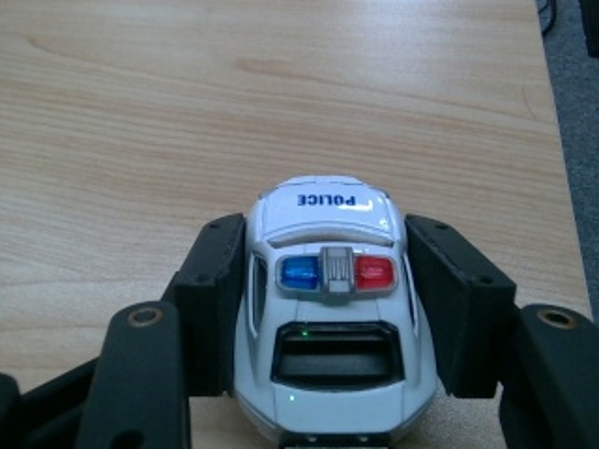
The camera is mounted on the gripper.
> Tell me the distance from the viewpoint to the spot at pixel (x=291, y=204). Round it.
Around 9 centimeters
> For this image, is the camera closer to the spot at pixel (x=309, y=146) or not, when compared with the spot at pixel (x=229, y=32)?
Yes
> dist the spot at pixel (x=465, y=328) to the spot at pixel (x=309, y=146)? Round it.
Around 9 centimeters
> how far away is the spot at pixel (x=519, y=350) from the spot at pixel (x=229, y=32)
Round it.
Around 16 centimeters
> Find the depth of the spot at pixel (x=266, y=225). Round it.
Around 8 centimeters
> What distance separates the spot at pixel (x=465, y=328) from the camera? Round it.
Around 7 centimeters
